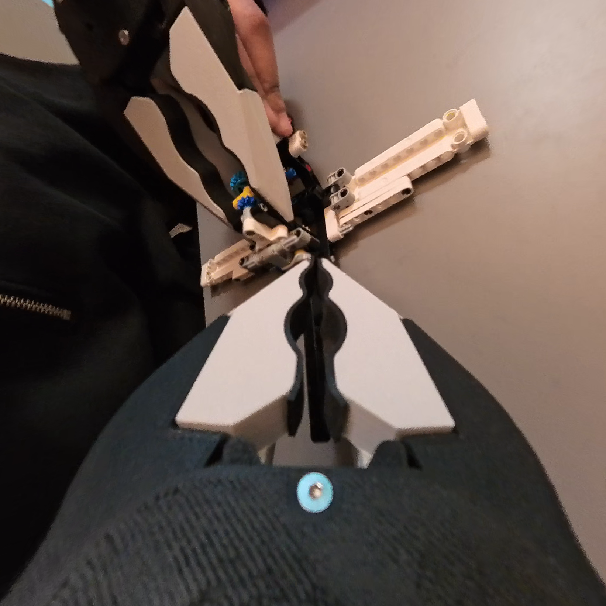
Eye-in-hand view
- viewer distance to the spot at (541,327): 0.124 meters
- the spot at (363,360) camera distance: 0.080 meters
- depth of the spot at (227,121): 0.143 meters
- the spot at (168,438) camera range: 0.064 meters
- camera-to-spot at (401,143) distance: 0.163 meters
- Euclidean the spot at (247,70)–the spot at (541,327): 0.196 meters
